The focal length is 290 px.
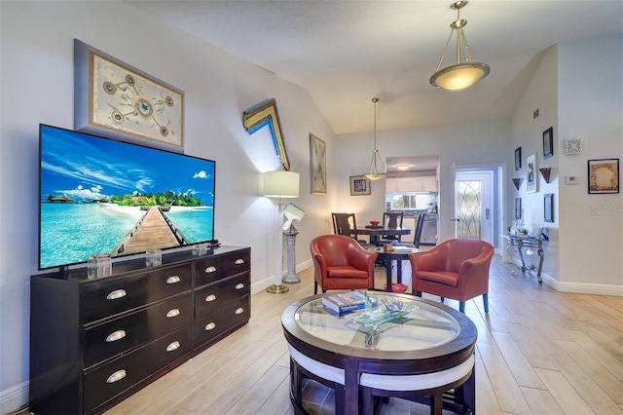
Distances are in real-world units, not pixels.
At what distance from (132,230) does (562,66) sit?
17.8 ft

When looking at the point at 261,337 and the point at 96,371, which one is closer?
the point at 96,371

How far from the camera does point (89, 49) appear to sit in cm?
196

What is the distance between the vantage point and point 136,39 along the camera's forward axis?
2.43 m

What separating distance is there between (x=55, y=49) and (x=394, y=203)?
373 inches

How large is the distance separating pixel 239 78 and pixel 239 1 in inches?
45.1

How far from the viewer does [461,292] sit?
2936 millimetres

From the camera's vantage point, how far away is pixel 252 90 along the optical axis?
153 inches

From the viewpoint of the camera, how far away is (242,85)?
371cm

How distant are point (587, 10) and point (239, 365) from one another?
497cm

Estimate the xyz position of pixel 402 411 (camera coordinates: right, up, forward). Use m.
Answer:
(0.52, -1.17, 1.67)

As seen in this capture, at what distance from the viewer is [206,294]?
2387mm

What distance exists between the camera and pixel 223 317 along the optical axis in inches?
101

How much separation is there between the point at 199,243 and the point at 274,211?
1.71 meters

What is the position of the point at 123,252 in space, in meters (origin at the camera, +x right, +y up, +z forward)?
(-1.36, -0.33, 2.11)

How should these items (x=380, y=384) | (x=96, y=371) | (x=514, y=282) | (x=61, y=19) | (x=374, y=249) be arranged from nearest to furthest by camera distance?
(x=380, y=384), (x=96, y=371), (x=61, y=19), (x=374, y=249), (x=514, y=282)

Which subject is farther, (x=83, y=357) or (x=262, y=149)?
(x=262, y=149)

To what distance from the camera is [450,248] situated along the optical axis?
349cm

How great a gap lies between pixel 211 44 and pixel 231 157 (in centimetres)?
124

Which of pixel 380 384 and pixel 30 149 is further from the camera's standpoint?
pixel 30 149

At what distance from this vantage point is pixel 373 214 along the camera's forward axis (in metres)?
6.97

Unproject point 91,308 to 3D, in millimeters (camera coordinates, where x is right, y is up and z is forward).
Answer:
(-1192, -545, 1575)

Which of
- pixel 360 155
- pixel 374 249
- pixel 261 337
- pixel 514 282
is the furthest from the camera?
pixel 360 155
